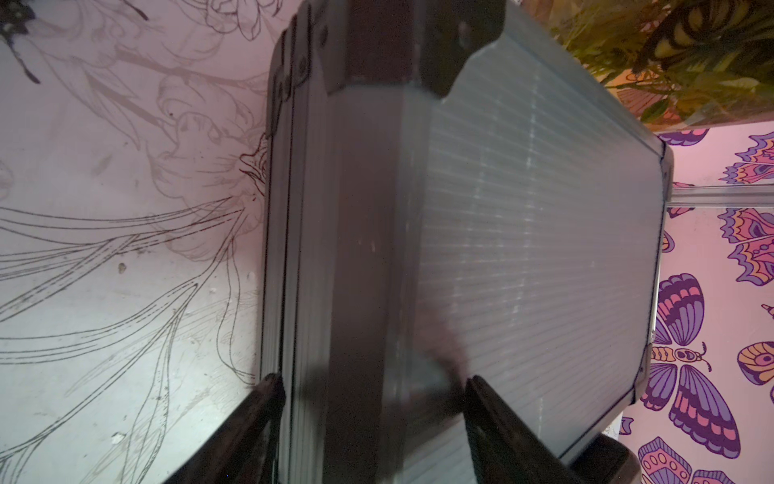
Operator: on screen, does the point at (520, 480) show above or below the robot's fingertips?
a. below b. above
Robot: a. below
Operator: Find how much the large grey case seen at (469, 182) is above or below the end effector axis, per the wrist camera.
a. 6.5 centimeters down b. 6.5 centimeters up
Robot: b. 6.5 centimeters up
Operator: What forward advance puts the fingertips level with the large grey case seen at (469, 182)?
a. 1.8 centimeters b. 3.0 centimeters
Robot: a. 1.8 centimeters
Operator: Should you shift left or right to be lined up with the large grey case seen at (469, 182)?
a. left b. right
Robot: b. right
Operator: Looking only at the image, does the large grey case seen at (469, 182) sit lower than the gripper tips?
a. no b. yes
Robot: a. no
